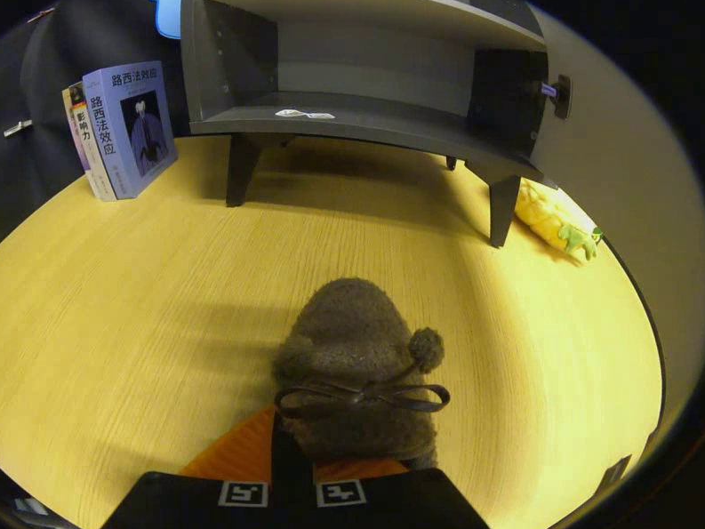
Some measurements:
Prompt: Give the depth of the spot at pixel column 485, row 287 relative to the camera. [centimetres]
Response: 28.0 centimetres

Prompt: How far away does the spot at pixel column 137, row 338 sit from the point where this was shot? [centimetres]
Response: 18.0 centimetres

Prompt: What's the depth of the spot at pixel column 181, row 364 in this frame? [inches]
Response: 6.8 inches

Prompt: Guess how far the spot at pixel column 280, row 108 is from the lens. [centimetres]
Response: 28.4 centimetres

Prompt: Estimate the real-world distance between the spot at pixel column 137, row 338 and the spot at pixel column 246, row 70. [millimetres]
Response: 410 millimetres

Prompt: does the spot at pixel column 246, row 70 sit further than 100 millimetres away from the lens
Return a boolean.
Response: true

